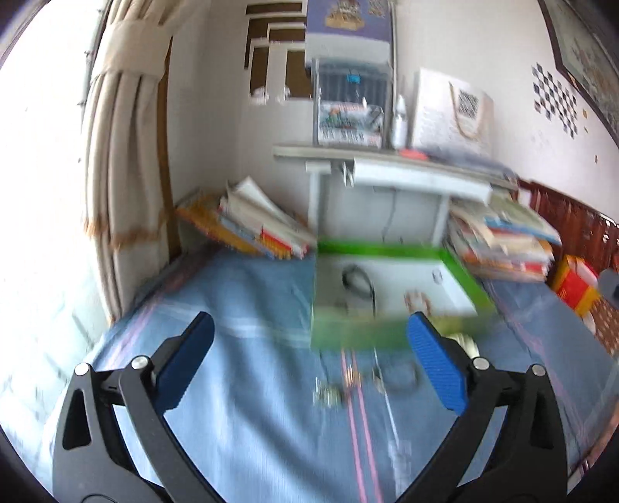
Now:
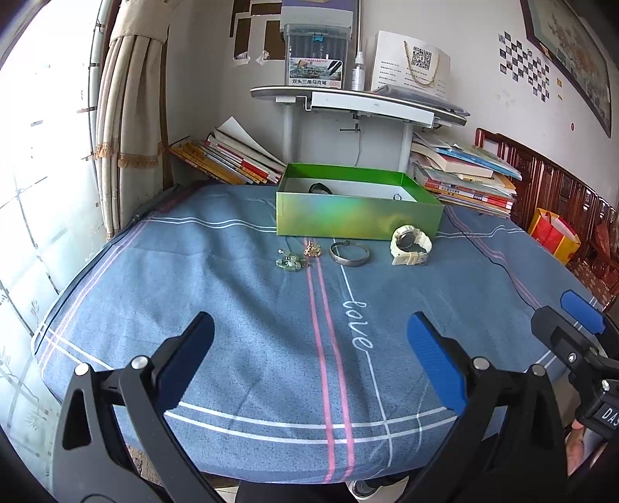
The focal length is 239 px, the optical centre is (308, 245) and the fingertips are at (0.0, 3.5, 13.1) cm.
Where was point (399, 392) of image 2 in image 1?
out of view
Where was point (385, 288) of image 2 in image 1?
[430, 421]
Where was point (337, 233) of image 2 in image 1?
[378, 343]
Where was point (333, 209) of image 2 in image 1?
[376, 329]
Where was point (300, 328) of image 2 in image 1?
[344, 485]
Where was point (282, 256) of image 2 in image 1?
[319, 387]
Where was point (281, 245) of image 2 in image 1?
[316, 367]
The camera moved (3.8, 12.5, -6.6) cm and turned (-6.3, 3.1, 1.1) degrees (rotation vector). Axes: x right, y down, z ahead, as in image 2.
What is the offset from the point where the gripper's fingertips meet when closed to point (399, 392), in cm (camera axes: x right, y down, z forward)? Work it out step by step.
In image 1: out of view, so can't triangulate
Estimated depth ~ 16.7 cm
Right of the camera ~ 7.8 cm
Down from the camera ~ 12.7 cm
From the fingertips = (right, down, depth) - fingertips = (7.8, 12.7, 16.7) - (0.0, 3.5, 13.1) = (7.8, 9.2, 3.6) cm
Is that point where the fingertips would close? no
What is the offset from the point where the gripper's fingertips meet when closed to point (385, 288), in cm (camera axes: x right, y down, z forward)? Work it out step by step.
In image 1: (430, 421)
Lens distortion: too large to triangulate
Estimated depth ~ 28.7 cm
Right of the camera ~ 9.7 cm
Down from the camera ~ 5.3 cm
From the fingertips = (right, down, depth) - fingertips = (9.7, 5.3, 28.7) - (0.0, 3.5, 13.1) = (9.7, 1.8, 15.6) cm
Is that point where the fingertips would close? no
